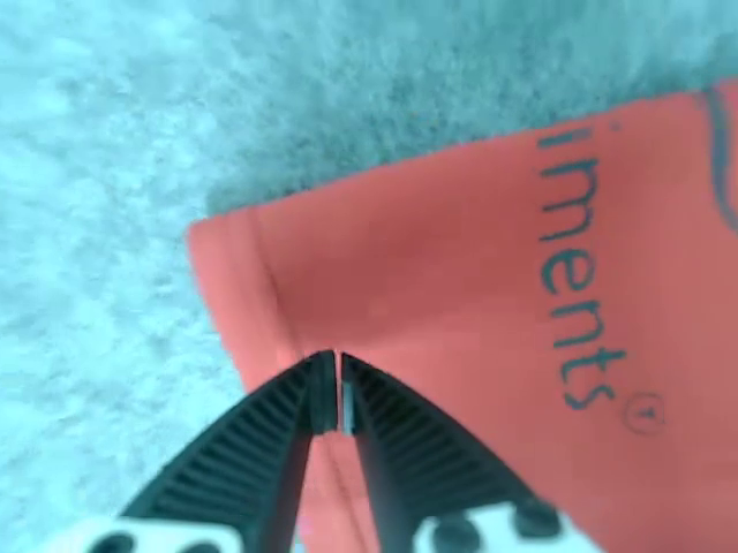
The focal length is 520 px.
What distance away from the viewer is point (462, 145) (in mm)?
154

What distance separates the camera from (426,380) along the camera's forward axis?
15.6 cm

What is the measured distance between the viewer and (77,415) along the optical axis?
0.172m

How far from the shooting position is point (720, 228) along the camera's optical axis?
0.498ft

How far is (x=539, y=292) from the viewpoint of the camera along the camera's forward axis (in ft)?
0.516

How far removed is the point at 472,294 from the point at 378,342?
30 millimetres

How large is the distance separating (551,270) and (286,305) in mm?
79

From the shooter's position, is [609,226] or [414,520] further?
[609,226]

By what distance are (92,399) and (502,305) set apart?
13.3cm

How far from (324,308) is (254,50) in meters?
0.073

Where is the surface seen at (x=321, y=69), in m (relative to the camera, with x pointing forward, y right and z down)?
(0.147, -0.011, -0.056)

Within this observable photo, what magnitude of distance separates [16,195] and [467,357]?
0.454ft

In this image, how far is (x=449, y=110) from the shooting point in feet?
0.508

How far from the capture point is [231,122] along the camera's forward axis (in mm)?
150

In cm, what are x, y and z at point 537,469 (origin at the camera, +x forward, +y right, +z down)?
(16.7, 5.7, 6.3)

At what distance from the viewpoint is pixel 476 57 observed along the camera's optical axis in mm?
151

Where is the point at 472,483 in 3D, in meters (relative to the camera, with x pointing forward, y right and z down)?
(0.087, 0.019, 0.035)

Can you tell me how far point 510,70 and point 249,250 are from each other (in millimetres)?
91

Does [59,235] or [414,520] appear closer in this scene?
[414,520]

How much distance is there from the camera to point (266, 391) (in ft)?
0.373
